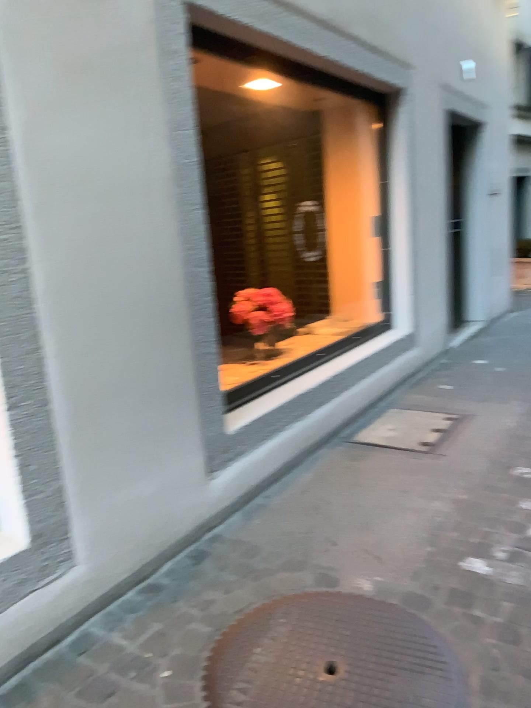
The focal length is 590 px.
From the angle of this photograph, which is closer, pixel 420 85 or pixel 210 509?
pixel 210 509

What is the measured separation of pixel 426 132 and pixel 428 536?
10.5 feet

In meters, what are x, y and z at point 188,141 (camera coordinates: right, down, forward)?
(-0.29, -0.78, 2.24)

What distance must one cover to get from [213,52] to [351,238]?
2.10m

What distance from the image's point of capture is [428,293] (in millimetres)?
4789

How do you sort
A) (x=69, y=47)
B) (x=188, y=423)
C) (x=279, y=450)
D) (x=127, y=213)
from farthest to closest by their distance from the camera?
(x=279, y=450) > (x=188, y=423) > (x=127, y=213) > (x=69, y=47)

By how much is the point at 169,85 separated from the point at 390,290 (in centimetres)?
268

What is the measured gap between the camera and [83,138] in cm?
182

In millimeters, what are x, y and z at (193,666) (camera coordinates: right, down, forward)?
(-201, 909, 1677)

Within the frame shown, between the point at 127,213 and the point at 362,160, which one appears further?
the point at 362,160

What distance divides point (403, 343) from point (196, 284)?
7.91ft

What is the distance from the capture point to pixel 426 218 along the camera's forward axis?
4562 millimetres

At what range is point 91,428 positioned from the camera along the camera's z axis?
6.24ft

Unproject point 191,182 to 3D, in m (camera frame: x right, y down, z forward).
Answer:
(-0.28, -0.63, 2.26)

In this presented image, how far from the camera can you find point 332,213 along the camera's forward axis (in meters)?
4.49

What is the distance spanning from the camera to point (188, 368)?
2.31 metres

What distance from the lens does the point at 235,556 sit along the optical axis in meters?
2.23

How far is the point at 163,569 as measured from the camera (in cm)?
215

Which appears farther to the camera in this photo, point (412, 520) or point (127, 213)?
point (412, 520)

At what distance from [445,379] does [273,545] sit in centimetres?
257

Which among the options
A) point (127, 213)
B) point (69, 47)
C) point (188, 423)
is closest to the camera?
point (69, 47)

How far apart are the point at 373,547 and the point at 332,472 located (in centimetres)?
71

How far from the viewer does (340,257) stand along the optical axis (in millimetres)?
4551
